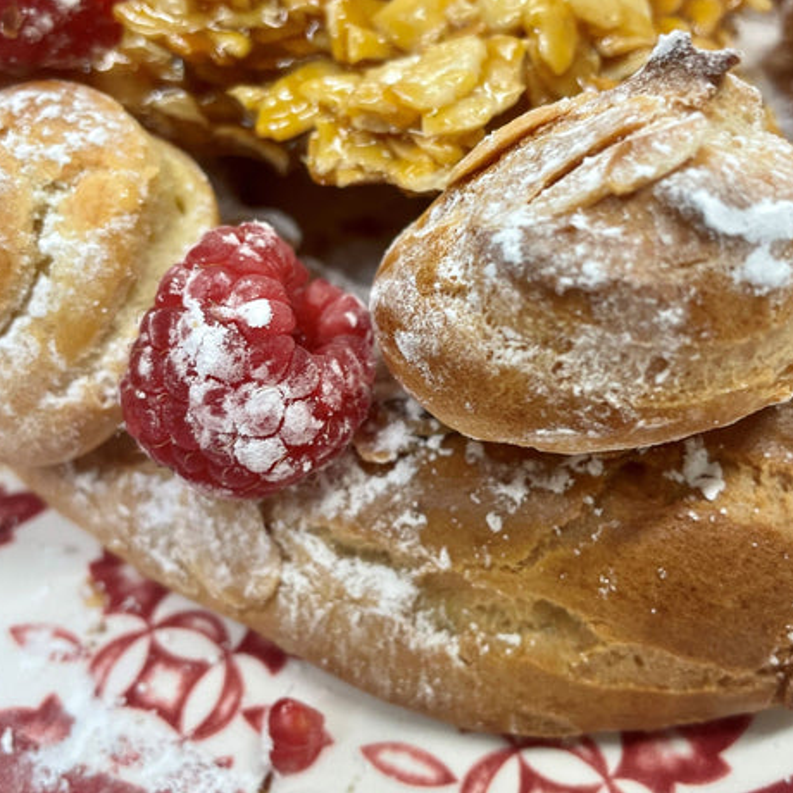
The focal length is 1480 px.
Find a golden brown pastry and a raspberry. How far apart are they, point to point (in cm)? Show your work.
Golden brown pastry: at (619, 269), depth ~ 11.3 cm
Raspberry: at (249, 368), depth ~ 12.9 cm
Difference across the image ~ 3.1 cm
Depth difference = 12.9 - 11.3 = 1.6 cm
Straight-line distance = sqrt(difference across the image**2 + depth difference**2) = sqrt(3.1**2 + 1.6**2) = 3.5 cm
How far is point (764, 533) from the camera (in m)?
0.132
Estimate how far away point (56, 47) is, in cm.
15.6
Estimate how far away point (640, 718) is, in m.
0.141
